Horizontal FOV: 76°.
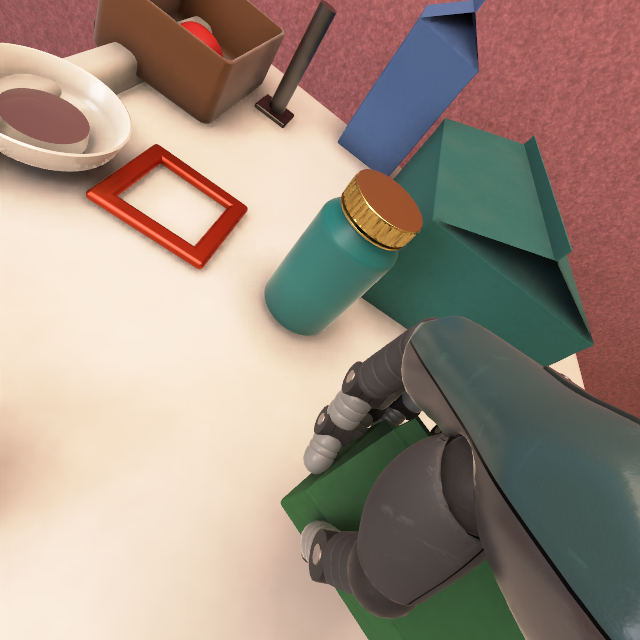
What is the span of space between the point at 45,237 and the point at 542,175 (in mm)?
456

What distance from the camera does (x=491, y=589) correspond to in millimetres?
152

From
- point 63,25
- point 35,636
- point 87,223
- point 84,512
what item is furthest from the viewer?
point 63,25

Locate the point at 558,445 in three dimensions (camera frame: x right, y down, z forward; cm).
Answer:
(4.3, 2.3, 7.3)

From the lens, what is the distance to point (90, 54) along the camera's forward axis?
0.35m

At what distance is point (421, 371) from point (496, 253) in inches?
10.83

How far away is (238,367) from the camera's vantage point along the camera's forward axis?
11.51 inches

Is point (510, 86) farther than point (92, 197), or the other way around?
point (510, 86)

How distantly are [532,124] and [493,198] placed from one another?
66.1 cm

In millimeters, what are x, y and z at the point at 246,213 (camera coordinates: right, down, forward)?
(-70, -101, 386)

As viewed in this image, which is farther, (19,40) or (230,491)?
(19,40)

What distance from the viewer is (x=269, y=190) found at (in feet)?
1.39

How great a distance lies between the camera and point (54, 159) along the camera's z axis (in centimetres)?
26.7

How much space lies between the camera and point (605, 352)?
4.082 feet

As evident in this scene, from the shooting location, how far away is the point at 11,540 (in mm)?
182

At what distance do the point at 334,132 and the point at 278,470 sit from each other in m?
0.48

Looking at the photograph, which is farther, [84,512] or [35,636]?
[84,512]

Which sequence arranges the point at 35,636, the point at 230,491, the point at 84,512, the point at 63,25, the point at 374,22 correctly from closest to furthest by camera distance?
the point at 35,636
the point at 84,512
the point at 230,491
the point at 374,22
the point at 63,25

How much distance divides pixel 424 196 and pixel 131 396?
0.31m

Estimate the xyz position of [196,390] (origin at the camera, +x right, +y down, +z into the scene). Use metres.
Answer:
(-0.081, 0.046, 0.266)

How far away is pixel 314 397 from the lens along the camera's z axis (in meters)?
0.31

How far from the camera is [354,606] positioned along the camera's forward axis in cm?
17.8

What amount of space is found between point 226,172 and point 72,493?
0.31 metres
